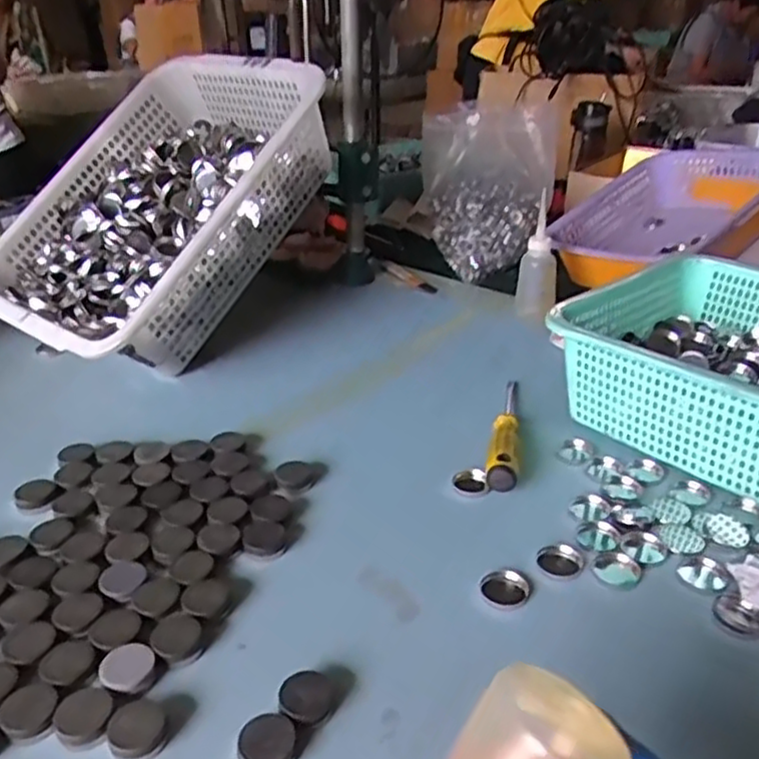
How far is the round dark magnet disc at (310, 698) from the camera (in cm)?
42.1
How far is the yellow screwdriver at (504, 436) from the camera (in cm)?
67.9
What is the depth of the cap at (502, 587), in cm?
50.8
